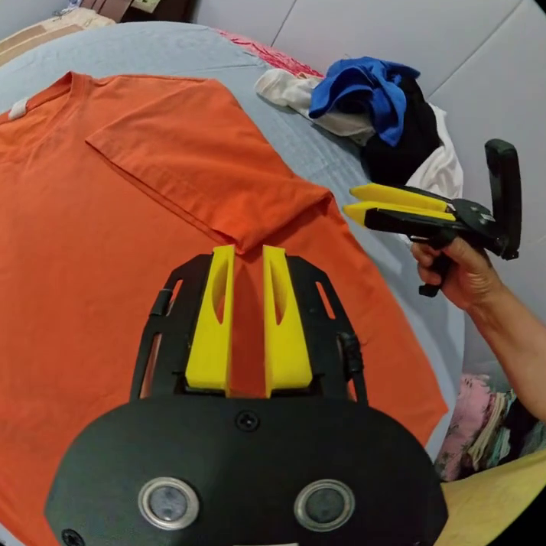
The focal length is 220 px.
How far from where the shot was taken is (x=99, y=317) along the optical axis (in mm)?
136

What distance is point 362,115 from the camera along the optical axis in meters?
0.322

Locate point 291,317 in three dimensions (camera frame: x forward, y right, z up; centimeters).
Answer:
(8.5, 0.8, -1.8)

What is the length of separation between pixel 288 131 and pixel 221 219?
0.227 meters

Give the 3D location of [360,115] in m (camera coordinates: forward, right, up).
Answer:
(0.325, 0.175, 0.289)

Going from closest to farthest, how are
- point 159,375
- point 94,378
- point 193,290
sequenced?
point 159,375, point 193,290, point 94,378

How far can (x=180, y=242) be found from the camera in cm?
18.2

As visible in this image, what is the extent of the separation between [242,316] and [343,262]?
0.143 meters

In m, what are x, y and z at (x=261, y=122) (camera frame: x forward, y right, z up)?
(0.288, -0.013, 0.234)

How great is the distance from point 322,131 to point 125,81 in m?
0.360

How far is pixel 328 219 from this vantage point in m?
0.265

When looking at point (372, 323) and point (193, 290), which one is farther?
point (372, 323)

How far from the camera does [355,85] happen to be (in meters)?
0.261

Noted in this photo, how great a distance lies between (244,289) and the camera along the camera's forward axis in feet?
0.624

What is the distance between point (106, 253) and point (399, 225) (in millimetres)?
255

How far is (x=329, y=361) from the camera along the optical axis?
0.072m

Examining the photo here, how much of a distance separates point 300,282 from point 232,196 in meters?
0.139

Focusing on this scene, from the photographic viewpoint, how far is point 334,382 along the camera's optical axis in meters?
0.066

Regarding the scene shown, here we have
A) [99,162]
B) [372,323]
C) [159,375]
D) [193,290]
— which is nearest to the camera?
[159,375]

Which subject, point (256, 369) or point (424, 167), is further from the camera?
point (424, 167)

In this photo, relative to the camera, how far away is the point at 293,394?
6.6 cm

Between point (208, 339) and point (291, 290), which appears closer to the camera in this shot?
point (208, 339)

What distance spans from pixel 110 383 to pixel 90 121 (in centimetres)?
29.5
